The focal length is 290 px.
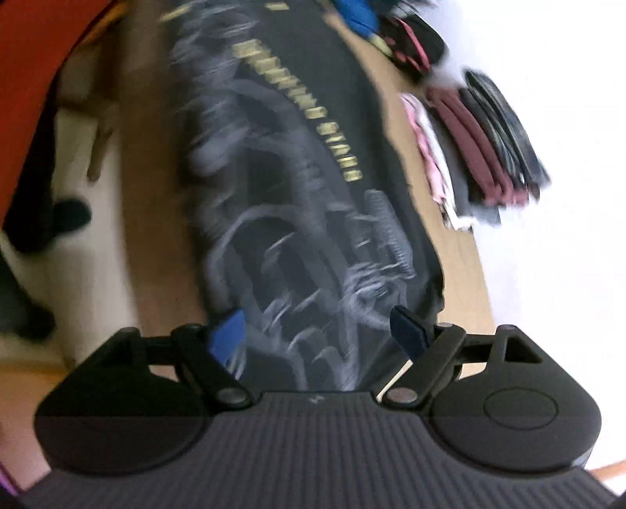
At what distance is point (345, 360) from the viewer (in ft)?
0.77

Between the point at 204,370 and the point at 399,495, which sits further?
the point at 204,370

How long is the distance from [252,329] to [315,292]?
6.7 centimetres

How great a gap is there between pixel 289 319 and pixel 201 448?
163mm

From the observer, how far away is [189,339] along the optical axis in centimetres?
8.7

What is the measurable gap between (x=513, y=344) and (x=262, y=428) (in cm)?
8.6

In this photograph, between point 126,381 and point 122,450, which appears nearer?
point 122,450

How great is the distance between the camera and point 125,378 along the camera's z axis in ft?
0.19

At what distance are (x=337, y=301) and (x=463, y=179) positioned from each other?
1.706 ft

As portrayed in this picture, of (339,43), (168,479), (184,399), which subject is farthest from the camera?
(339,43)

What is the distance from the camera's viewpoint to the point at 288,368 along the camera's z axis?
0.19 metres

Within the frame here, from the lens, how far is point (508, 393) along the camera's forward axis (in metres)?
0.05

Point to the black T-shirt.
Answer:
(313, 164)

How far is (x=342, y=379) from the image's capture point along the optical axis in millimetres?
225

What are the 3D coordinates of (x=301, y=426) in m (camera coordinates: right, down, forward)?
(-0.003, 0.030, 0.049)

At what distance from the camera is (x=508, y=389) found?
0.06m

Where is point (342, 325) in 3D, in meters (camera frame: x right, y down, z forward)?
(0.020, 0.051, 0.242)

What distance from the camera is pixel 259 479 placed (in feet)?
0.12
